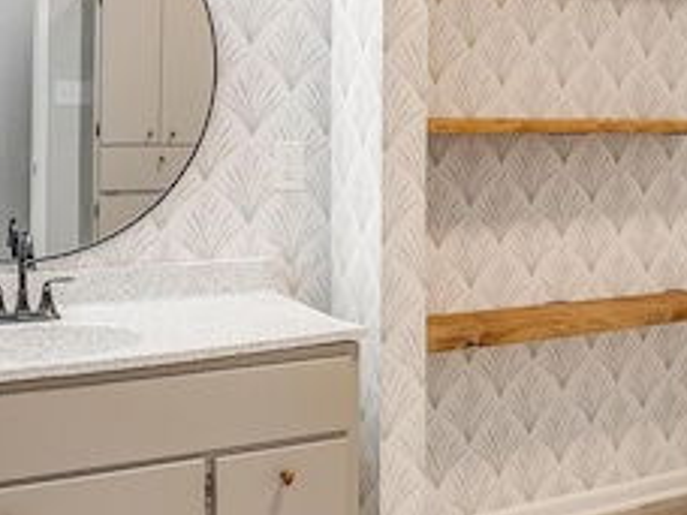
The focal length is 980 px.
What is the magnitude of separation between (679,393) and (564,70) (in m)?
1.20

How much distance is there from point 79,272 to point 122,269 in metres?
0.10

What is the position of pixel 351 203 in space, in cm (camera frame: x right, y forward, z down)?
(2, 255, -15)

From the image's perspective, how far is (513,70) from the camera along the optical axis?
2924 millimetres

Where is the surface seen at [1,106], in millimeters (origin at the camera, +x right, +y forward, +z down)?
(-809, 2321, -362)

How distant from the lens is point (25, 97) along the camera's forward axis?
234cm

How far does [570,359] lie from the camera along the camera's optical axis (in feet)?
10.4

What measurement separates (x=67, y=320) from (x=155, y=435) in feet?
1.47

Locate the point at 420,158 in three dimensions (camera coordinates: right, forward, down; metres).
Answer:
(0.20, 2.45, -0.26)

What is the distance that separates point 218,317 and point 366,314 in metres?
0.40

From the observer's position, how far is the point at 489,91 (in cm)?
288

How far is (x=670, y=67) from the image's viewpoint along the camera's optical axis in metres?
3.21

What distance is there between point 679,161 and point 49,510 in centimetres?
231

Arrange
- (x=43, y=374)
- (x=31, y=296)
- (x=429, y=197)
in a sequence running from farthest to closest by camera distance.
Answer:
(x=429, y=197)
(x=31, y=296)
(x=43, y=374)

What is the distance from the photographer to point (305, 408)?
214 cm

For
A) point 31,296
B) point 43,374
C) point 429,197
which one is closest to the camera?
point 43,374

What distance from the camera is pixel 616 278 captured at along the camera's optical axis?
126 inches

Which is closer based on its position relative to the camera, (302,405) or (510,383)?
(302,405)

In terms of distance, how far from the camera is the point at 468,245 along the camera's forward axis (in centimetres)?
292

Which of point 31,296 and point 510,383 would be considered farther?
point 510,383

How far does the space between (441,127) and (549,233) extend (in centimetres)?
72

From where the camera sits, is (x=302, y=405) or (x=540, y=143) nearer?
(x=302, y=405)

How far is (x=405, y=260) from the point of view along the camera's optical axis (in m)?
2.46
